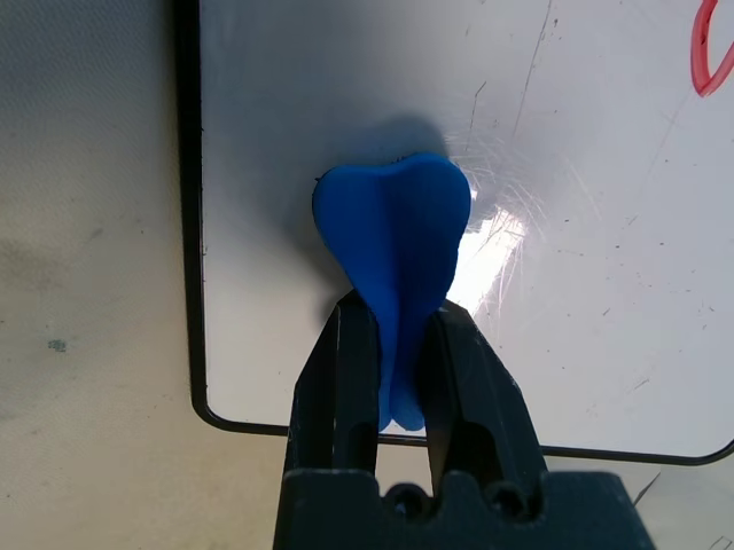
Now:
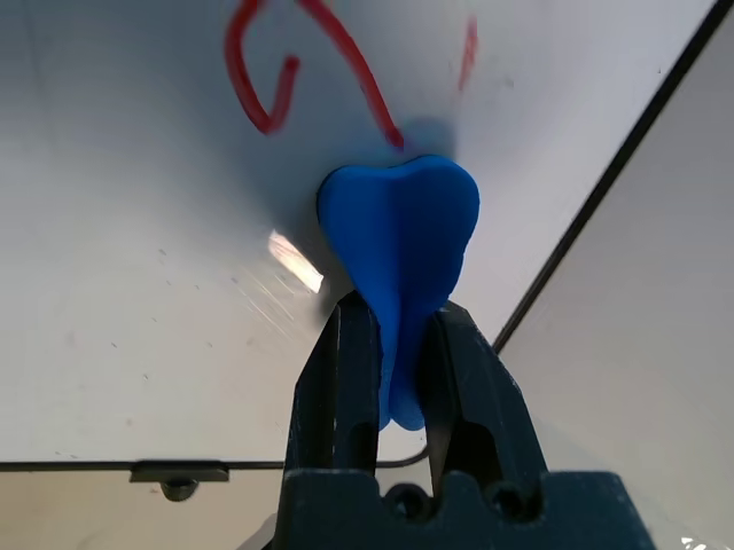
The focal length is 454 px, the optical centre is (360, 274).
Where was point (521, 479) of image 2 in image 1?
on the gripper
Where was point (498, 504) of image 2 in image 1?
on the gripper
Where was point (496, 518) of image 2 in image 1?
on the gripper
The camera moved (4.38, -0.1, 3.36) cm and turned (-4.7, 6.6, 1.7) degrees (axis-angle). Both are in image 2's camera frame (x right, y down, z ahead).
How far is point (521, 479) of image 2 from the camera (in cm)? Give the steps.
Match in image 1: it moves with the camera, so can't triangulate
Depth by eye ≈ 7.0 cm
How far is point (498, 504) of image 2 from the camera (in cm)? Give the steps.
Match in image 1: it moves with the camera, so can't triangulate
Depth by eye ≈ 6.5 cm
